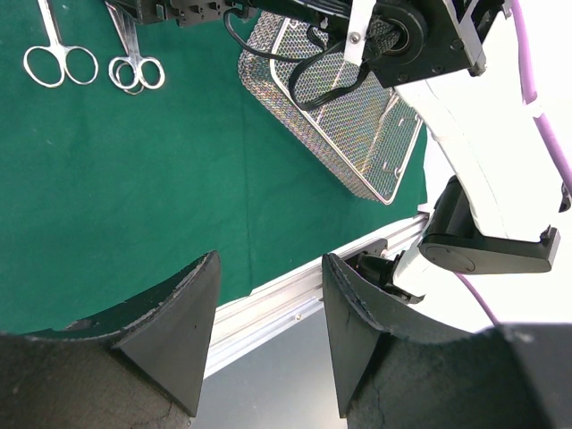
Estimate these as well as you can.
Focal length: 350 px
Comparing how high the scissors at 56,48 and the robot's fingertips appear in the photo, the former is higher.
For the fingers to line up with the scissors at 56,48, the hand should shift 18.5 centimetres left.
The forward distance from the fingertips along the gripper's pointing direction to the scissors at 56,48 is 20.4 centimetres.
